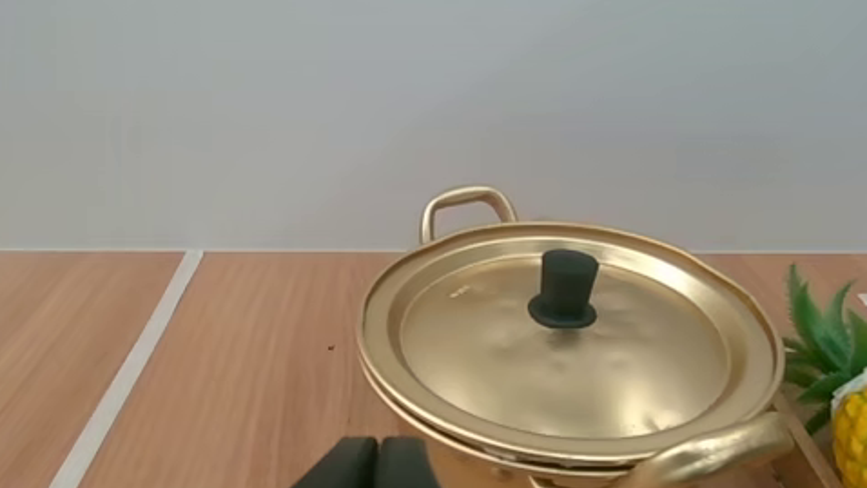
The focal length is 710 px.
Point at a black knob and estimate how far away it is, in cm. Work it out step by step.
Position in the image: (563, 289)
Endpoints: (561, 329), (566, 249)
Size in the image = sqrt((566 - 561)^2 + (329 - 249)^2) = 80 px
Physical size ≈ 3.1 cm
Depth = focal length * physical size / size in the image = 710 * 3.1 / 80 = 27.5 cm
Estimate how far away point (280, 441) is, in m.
0.330
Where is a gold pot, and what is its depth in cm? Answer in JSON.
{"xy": [574, 405], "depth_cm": 24.6}
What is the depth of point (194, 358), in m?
0.384
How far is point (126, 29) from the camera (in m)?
0.412
